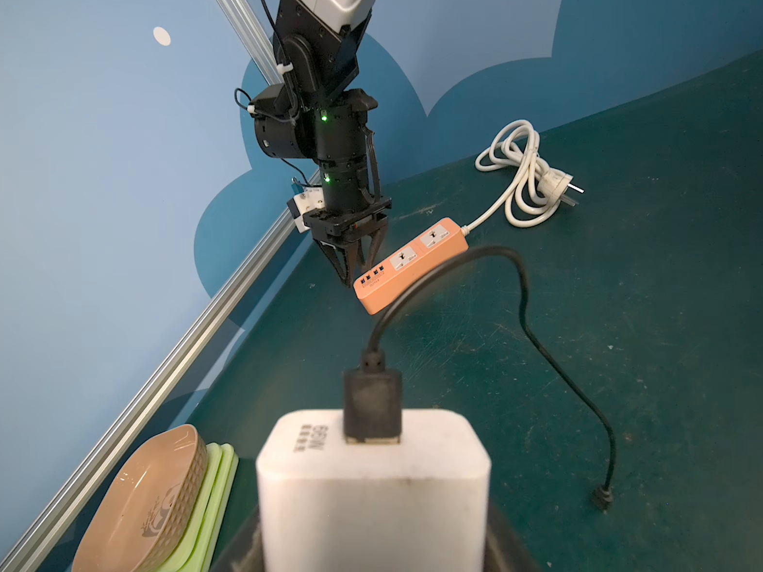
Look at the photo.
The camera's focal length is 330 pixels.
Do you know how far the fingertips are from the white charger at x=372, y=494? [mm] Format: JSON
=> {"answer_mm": 37}
